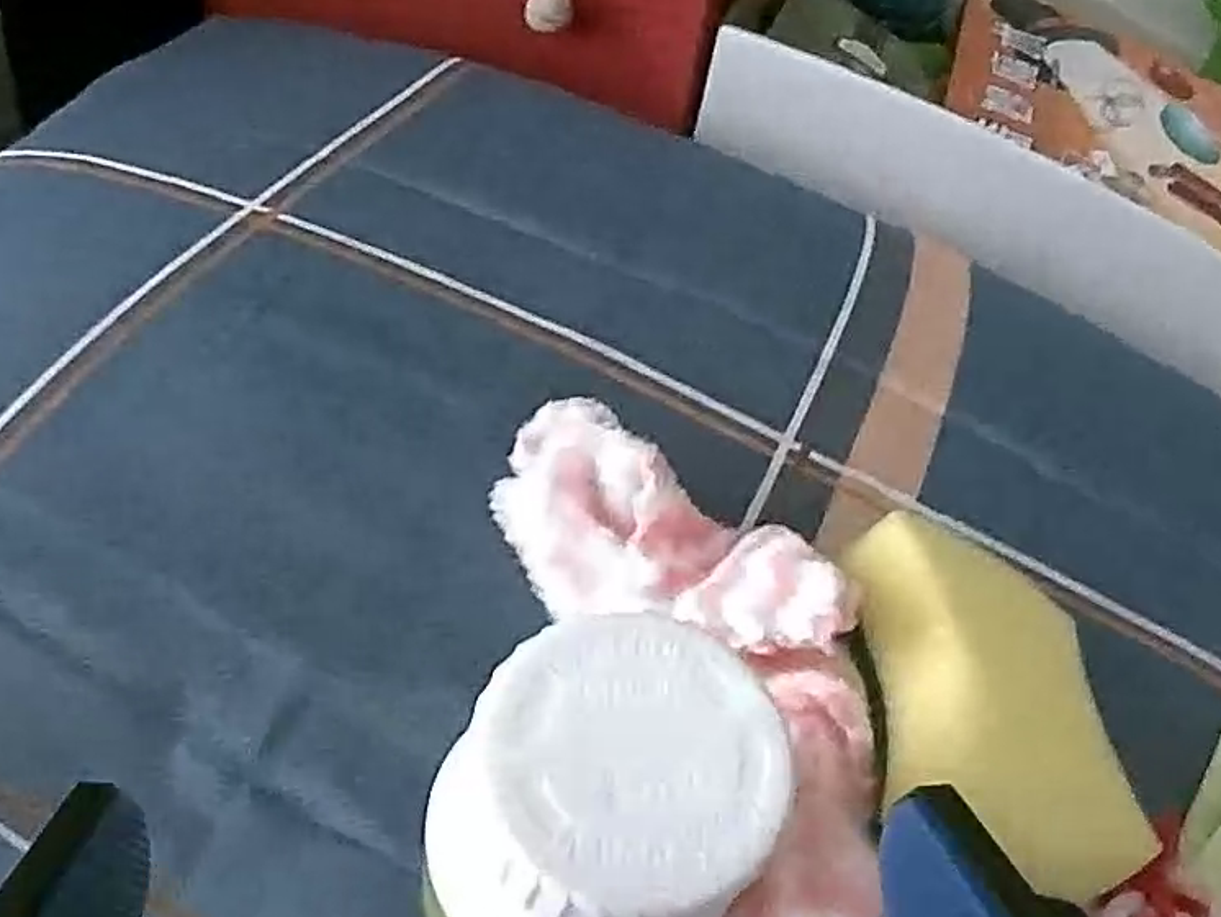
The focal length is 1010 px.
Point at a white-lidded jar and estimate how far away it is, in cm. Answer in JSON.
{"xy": [612, 791], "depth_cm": 14.1}
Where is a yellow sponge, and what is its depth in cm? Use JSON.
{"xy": [989, 693], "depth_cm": 19.7}
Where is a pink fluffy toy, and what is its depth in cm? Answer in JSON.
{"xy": [645, 529], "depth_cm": 24.3}
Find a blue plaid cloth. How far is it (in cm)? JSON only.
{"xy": [220, 447], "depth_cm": 28.0}
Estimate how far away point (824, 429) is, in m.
0.311
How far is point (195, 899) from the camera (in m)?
0.213
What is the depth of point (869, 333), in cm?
34.2
